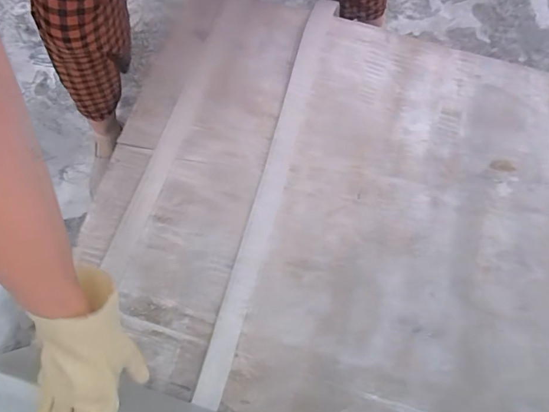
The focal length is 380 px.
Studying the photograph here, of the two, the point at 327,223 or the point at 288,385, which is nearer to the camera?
the point at 288,385

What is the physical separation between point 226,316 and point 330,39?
0.493 m

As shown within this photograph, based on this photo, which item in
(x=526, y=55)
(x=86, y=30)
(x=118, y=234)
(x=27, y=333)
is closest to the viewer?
(x=86, y=30)

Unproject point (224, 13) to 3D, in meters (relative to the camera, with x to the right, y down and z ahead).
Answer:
(-0.096, -0.365, 0.711)

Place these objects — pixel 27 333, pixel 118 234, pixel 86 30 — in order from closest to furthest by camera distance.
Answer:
pixel 86 30 → pixel 118 234 → pixel 27 333

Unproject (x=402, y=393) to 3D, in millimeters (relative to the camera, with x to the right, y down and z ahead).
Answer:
(176, 257, 523)

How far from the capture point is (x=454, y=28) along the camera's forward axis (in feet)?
3.355

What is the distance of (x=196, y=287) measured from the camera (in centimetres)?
55.1

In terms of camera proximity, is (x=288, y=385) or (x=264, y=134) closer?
(x=288, y=385)

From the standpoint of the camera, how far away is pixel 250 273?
0.556 m

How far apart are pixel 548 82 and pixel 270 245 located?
56.1cm

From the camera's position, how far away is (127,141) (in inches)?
23.47

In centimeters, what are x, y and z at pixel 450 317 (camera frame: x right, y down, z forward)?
(25.1, 16.0, 54.7)

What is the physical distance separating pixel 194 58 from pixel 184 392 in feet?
1.776

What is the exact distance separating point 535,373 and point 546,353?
0.034 m

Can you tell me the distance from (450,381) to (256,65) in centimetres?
57.7

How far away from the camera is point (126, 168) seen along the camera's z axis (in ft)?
1.931

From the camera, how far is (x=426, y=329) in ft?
1.774

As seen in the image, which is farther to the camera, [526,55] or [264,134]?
[526,55]

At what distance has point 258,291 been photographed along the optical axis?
0.550 metres

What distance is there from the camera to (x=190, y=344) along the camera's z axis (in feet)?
1.732

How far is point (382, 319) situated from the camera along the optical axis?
1.774 ft

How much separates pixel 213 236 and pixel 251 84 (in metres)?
0.272
